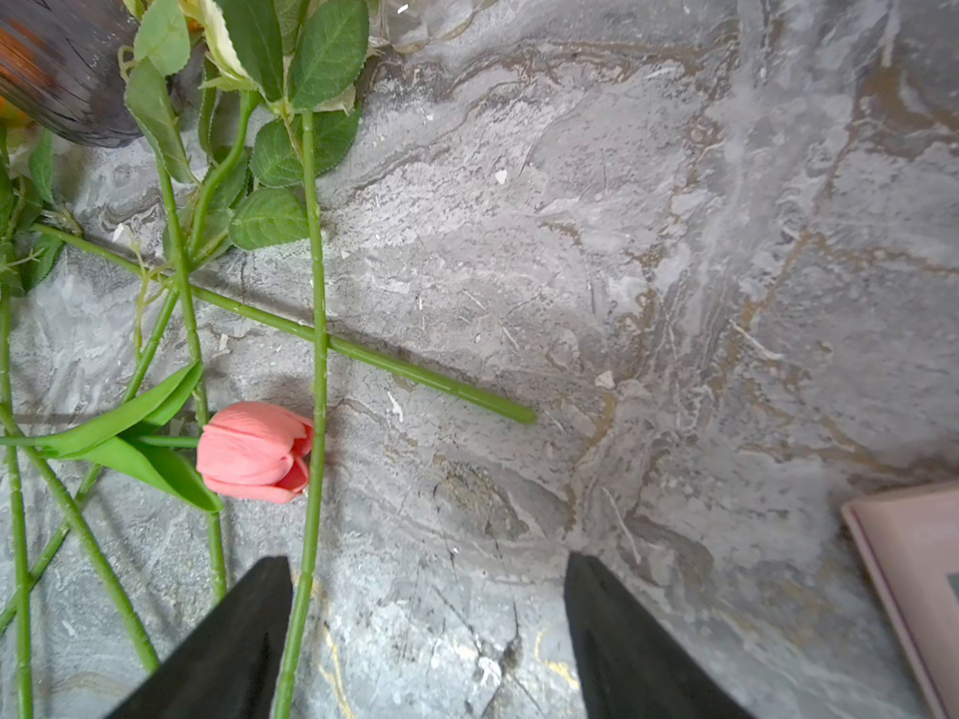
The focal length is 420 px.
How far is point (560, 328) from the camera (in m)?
0.157
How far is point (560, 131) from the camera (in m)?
0.170
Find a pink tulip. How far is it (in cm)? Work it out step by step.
Position in the image: (254, 453)
Edges: (198, 443), (307, 458)
Apparent size = sqrt((307 - 198)**2 + (458 - 443)**2) = 110 px
True size ~ 4.2 cm
Distance from the camera = focal length * true size / apparent size = 420 * 4.2 / 110 = 16.0 cm
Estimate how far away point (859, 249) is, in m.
0.128
